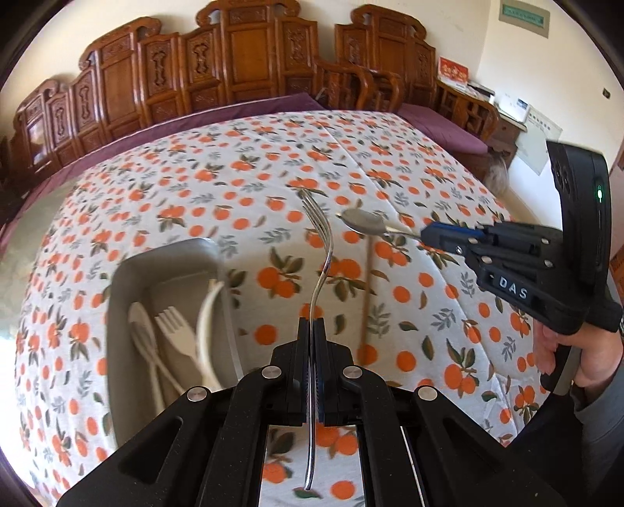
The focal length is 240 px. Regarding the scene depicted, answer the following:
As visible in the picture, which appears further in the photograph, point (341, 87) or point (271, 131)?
point (341, 87)

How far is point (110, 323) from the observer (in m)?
0.155

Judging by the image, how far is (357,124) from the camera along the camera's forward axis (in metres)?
0.535

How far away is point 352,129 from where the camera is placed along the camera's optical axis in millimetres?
508

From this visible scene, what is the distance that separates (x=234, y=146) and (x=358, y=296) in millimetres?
394

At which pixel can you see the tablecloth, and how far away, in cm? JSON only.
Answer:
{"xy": [429, 304], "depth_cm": 24.4}

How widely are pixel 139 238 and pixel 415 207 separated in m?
0.417

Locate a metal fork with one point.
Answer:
[328, 249]

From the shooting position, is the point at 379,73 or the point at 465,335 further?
the point at 379,73

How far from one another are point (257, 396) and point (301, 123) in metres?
0.592

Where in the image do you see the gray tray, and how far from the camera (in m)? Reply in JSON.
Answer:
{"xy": [129, 273], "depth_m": 0.197}

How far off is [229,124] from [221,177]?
0.269 metres

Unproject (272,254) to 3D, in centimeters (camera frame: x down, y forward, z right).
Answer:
(-1.3, 27.3, -4.5)

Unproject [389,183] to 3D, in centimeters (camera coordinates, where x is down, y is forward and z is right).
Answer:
(-13.7, 37.3, 13.1)

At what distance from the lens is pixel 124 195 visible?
33.8cm

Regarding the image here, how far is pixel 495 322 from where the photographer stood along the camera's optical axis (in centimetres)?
23.0

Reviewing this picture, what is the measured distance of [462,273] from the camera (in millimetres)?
272

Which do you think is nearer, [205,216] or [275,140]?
[205,216]

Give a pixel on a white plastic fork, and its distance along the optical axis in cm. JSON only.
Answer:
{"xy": [178, 332], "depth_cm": 19.6}

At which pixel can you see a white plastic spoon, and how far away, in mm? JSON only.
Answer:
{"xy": [142, 335], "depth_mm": 187}

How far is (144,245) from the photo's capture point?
272mm

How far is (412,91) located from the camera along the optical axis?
110.1 centimetres
